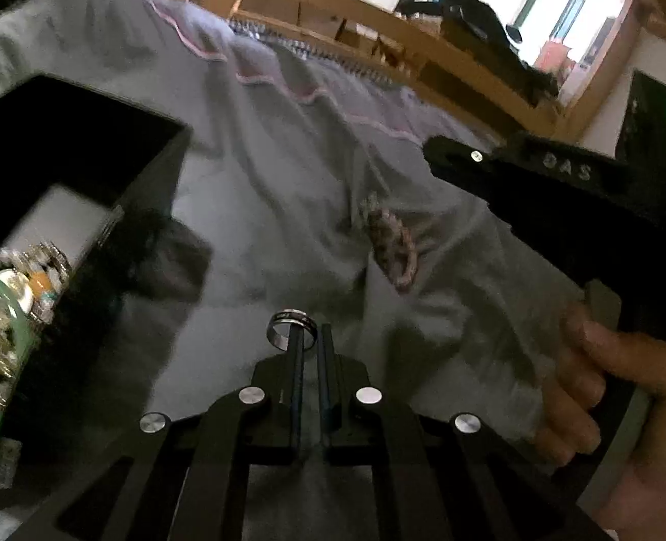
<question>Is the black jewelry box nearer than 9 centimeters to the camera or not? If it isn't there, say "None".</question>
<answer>nope</answer>
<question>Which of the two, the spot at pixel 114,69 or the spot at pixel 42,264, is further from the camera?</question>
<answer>the spot at pixel 114,69</answer>
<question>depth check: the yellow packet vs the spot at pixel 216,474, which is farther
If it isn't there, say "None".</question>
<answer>None</answer>
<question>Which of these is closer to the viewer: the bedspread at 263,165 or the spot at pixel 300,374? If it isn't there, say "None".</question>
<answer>the spot at pixel 300,374</answer>
